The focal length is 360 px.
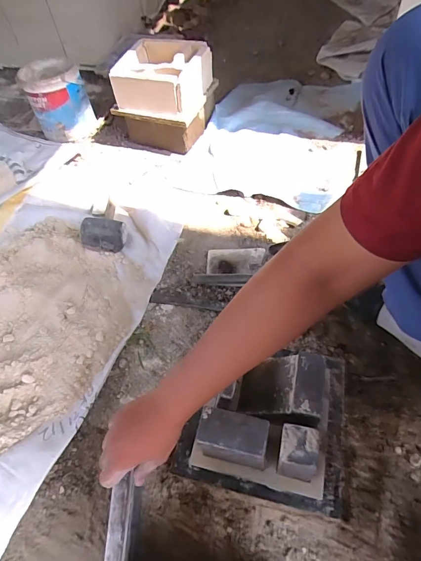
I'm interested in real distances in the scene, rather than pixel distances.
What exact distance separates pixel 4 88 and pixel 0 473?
1.39m

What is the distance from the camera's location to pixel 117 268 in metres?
0.81

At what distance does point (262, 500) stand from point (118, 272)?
51.9 centimetres

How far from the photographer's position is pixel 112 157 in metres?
1.07

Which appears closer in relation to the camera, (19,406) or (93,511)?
(93,511)

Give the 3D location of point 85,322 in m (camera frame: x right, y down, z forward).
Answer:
(-0.247, 0.082, 0.712)

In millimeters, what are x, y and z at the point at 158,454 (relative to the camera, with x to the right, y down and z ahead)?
(-66, 221, 459)

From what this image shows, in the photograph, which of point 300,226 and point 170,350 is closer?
point 170,350

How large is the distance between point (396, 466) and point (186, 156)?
882 millimetres

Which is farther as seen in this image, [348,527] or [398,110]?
[348,527]

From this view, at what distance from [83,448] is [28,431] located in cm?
9.5

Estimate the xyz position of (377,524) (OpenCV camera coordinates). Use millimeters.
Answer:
(234, 342, 506)

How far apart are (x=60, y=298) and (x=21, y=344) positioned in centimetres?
11.8

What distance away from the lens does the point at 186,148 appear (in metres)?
1.05

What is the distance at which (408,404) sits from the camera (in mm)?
586

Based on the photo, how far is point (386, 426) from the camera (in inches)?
22.73

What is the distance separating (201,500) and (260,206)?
65.2 cm

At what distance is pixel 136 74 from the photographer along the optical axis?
2.944 ft

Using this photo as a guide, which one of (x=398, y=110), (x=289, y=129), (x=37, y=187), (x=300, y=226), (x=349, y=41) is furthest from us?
(x=349, y=41)

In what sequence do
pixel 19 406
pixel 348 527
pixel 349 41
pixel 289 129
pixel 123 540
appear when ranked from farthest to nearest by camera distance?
pixel 349 41
pixel 289 129
pixel 19 406
pixel 348 527
pixel 123 540

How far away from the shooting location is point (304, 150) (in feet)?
3.36

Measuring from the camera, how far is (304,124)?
1075mm

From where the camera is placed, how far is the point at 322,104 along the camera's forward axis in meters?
1.16
